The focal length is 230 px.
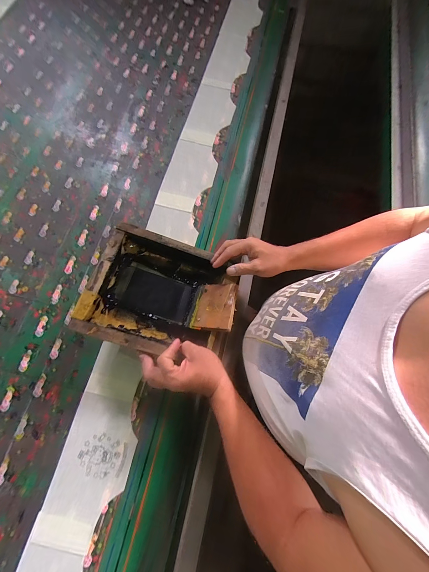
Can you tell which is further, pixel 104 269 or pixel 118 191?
pixel 118 191

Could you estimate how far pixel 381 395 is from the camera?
196 millimetres

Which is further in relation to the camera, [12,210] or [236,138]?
[236,138]

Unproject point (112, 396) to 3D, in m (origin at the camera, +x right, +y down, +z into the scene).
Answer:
(-0.214, 0.233, 0.495)

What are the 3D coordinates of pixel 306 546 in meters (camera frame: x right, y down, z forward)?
(0.099, 0.281, 0.252)

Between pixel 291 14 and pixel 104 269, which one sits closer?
pixel 104 269

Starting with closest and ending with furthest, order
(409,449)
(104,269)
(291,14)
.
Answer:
(409,449), (104,269), (291,14)

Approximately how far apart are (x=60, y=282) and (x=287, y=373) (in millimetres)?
548

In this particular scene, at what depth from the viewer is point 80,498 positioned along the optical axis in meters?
0.44

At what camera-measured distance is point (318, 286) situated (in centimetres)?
34.6

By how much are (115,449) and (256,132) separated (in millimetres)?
924

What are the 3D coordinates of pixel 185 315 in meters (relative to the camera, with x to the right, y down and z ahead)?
(-0.064, 0.066, 0.527)

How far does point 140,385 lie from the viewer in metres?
0.50

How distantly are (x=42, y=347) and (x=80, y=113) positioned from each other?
702 millimetres

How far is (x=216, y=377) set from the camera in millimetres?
410

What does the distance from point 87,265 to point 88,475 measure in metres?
0.44

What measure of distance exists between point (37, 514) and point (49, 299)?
0.41 m

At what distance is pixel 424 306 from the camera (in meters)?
0.20

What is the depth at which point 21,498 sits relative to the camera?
1.450 feet

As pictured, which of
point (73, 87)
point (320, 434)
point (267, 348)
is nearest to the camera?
point (320, 434)

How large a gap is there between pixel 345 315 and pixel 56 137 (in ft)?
2.94

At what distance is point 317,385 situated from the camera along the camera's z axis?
25.7 cm

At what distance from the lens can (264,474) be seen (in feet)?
1.10
